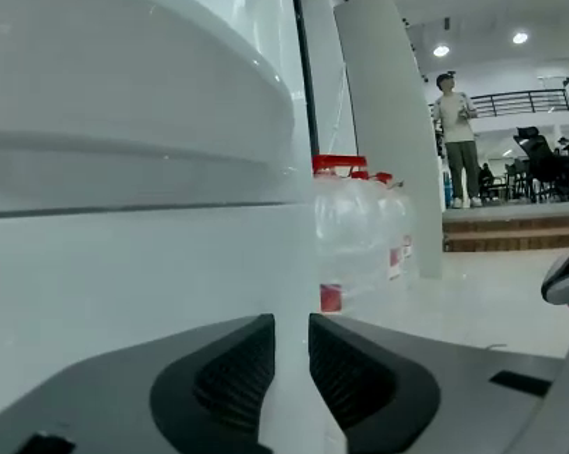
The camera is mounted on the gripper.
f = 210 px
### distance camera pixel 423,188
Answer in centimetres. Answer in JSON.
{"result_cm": 93.0}

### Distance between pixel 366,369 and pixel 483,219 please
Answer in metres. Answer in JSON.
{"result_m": 2.053}

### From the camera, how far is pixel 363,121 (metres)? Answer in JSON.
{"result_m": 1.076}

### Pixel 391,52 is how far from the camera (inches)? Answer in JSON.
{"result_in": 35.2}

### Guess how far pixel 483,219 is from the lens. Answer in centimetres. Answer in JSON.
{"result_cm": 134.5}

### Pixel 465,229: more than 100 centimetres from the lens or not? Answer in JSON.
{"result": true}

